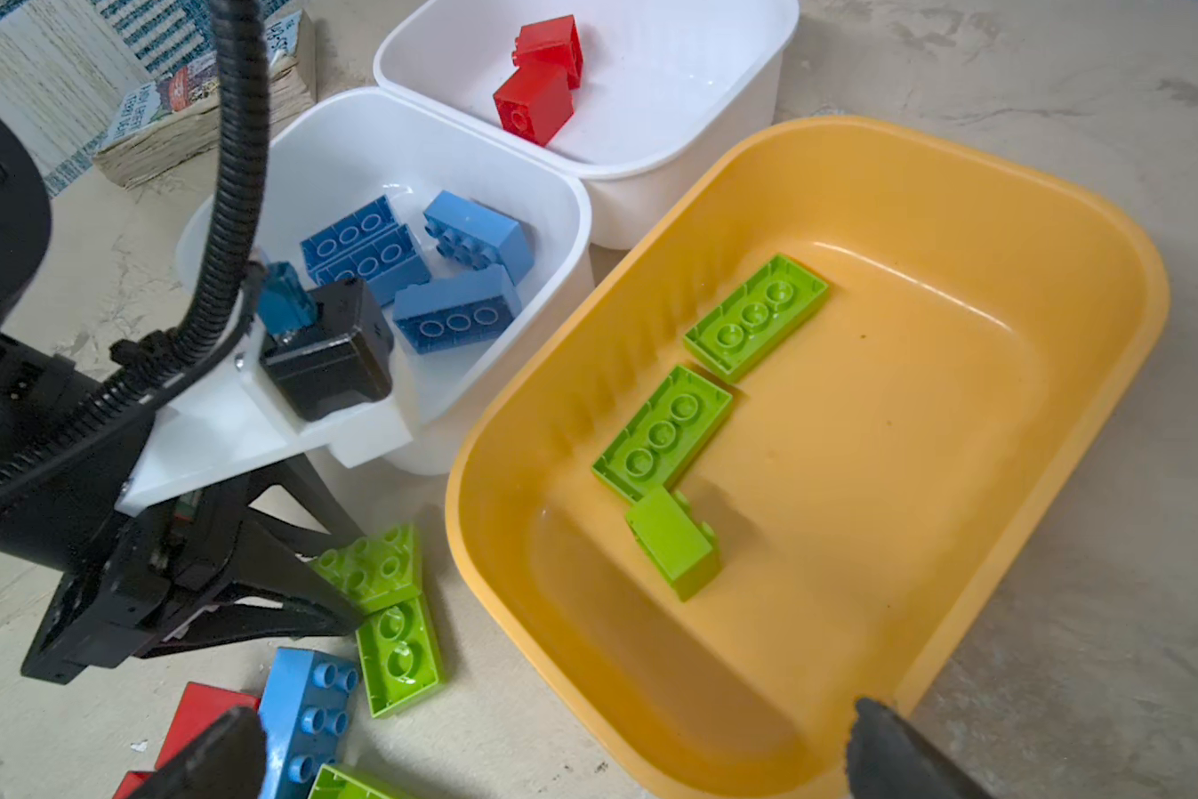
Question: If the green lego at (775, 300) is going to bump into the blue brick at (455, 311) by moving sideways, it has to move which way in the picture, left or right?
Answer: left

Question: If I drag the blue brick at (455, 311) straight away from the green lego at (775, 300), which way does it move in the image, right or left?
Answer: left

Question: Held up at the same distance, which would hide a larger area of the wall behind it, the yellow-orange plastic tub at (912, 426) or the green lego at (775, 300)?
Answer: the yellow-orange plastic tub

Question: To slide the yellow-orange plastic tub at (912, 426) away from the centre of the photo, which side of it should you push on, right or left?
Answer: left

